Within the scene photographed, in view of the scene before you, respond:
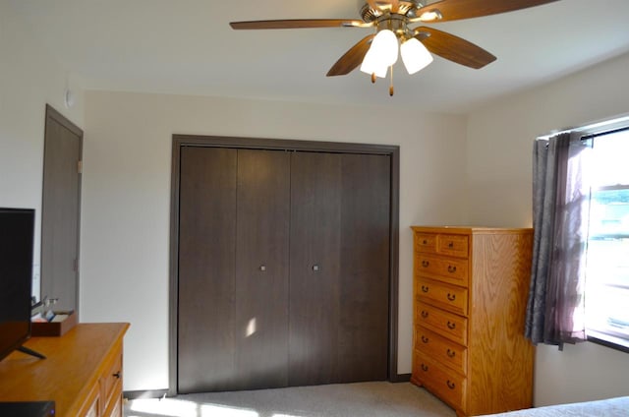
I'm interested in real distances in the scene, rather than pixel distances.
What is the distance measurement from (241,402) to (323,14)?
2.71m

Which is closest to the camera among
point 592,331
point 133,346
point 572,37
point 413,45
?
point 413,45

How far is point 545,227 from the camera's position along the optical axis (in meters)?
2.61

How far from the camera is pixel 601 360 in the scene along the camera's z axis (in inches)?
94.7

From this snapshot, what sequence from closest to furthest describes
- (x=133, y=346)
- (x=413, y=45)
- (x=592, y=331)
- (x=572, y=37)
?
(x=413, y=45) < (x=572, y=37) < (x=592, y=331) < (x=133, y=346)

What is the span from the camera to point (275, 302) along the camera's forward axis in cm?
325

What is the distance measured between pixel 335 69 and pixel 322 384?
2569mm

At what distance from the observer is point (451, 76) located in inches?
104

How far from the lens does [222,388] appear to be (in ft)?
10.4

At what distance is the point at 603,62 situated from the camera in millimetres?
2385

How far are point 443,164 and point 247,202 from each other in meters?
1.80

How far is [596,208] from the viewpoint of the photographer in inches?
101

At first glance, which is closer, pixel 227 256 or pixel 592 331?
pixel 592 331

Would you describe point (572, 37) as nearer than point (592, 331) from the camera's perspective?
Yes

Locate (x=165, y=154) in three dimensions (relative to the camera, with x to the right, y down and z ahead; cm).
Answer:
(-116, -42, 310)

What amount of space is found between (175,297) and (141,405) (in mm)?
805

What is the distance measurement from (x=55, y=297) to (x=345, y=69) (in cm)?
224

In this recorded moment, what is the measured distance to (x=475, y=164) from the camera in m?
3.54

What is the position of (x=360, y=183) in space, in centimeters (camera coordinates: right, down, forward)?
(39, -22, 342)

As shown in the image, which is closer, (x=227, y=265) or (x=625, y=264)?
(x=625, y=264)

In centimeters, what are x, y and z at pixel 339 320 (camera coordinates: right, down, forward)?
(21, 94, 337)

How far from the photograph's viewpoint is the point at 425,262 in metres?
3.28

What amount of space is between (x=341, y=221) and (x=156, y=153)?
158 cm
